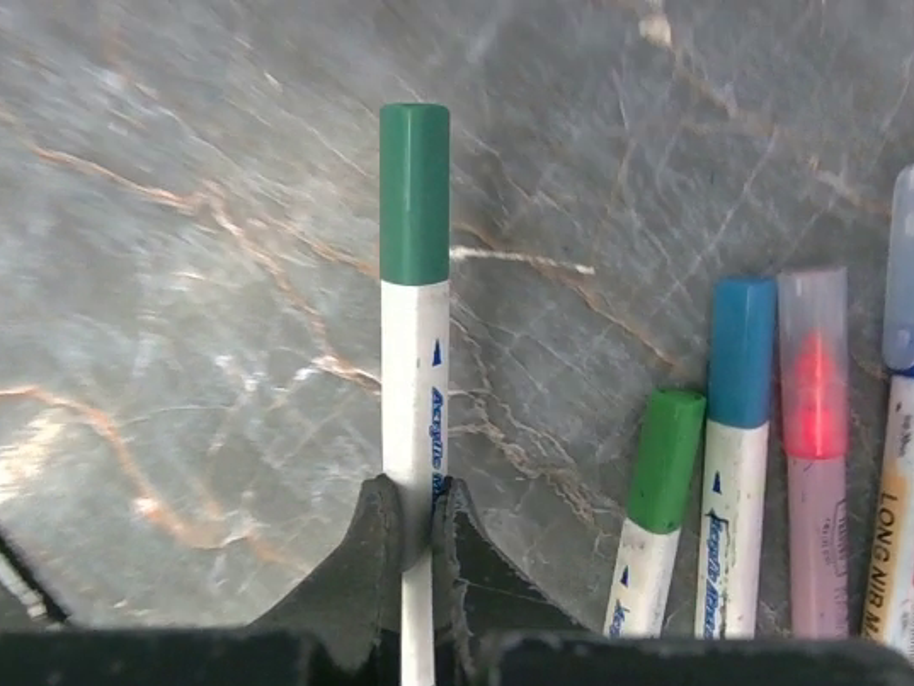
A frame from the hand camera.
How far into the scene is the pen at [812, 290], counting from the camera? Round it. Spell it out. Fourteen centimetres
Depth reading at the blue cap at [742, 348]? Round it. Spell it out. Fifteen centimetres
